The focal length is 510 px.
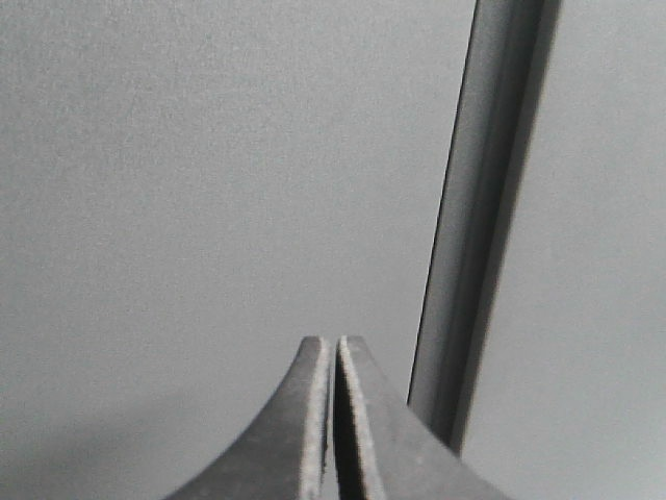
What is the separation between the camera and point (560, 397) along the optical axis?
1.062 ft

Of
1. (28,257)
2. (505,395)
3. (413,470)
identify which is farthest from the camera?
(505,395)

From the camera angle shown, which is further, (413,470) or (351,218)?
(351,218)

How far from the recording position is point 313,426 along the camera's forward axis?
7.7cm

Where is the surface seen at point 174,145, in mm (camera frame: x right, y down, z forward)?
(-53, -28, 170)

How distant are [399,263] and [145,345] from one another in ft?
0.373

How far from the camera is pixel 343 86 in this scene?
7.60 inches

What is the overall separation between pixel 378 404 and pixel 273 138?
12.2 cm

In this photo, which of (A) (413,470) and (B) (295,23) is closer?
(A) (413,470)

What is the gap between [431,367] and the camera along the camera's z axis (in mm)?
284

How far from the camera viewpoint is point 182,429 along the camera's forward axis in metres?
0.208

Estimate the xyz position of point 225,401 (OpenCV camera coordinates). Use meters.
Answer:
(-0.045, 0.071, 0.213)

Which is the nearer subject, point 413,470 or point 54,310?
point 413,470

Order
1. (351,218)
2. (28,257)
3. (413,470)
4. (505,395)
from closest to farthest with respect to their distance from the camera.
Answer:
(413,470) < (28,257) < (351,218) < (505,395)

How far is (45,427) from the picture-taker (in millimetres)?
179

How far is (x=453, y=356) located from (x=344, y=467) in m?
0.212

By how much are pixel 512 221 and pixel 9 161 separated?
0.199m

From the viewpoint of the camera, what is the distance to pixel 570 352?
0.311m

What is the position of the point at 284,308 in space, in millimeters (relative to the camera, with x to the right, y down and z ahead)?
(-20, 33, 214)

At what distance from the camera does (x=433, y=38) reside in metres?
0.206

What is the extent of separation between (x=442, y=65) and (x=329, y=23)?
56 mm

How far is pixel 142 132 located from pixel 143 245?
0.125 ft

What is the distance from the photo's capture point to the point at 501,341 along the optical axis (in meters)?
0.273
